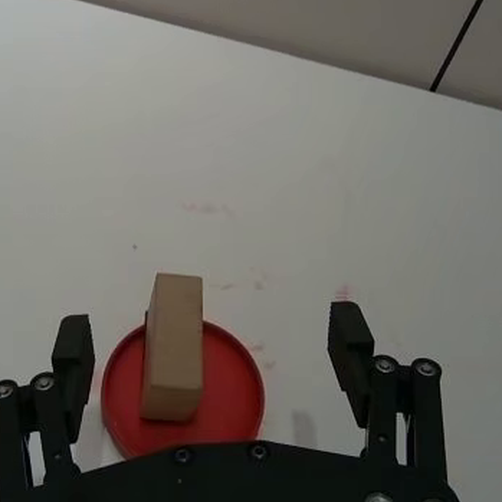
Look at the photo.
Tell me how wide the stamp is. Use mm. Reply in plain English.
Maybe 21 mm.
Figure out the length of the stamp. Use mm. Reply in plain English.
I'd say 55 mm.
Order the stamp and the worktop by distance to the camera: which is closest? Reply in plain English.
The stamp is closest.
